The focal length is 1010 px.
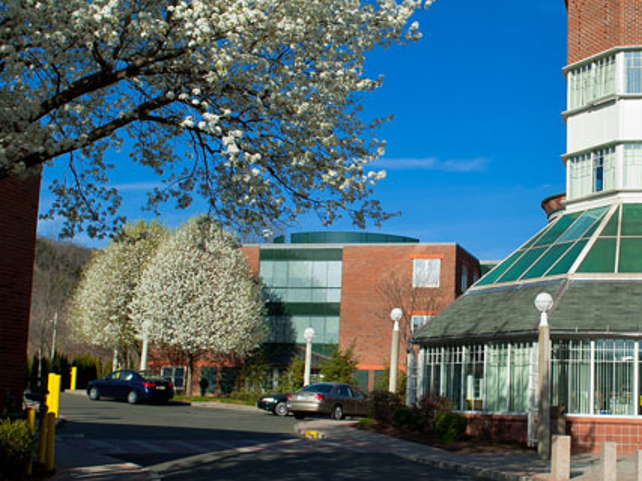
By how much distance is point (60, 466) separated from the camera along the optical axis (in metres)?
17.8

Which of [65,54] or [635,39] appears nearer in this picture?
[65,54]

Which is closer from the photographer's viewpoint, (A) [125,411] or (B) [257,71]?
(B) [257,71]

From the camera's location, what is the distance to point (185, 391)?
58221mm

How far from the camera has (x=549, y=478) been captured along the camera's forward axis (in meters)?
17.0

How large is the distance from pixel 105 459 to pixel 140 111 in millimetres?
8595

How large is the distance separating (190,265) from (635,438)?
117ft

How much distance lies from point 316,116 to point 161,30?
220cm

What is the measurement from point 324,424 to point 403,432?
534 centimetres

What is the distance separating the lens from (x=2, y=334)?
18.6 metres

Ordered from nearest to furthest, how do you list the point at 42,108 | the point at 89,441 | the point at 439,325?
the point at 42,108 → the point at 89,441 → the point at 439,325

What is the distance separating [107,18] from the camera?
11854 mm

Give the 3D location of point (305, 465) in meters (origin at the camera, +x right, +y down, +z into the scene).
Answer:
(-0.26, 4.30, 19.45)

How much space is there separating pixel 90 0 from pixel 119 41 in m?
0.62

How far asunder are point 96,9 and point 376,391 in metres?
22.6

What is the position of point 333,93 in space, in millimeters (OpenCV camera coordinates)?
(174, -1870, 13042)

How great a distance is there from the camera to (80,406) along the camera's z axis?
4239cm

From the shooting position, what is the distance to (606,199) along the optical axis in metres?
30.6

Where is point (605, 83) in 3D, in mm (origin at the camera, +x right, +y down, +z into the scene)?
(8925, -4967, 30919)

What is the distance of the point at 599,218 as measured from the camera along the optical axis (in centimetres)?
2960

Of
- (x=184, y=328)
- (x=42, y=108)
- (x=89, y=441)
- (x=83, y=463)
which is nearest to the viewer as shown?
(x=42, y=108)

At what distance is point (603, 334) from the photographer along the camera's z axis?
2433 cm

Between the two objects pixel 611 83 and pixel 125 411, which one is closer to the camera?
pixel 611 83
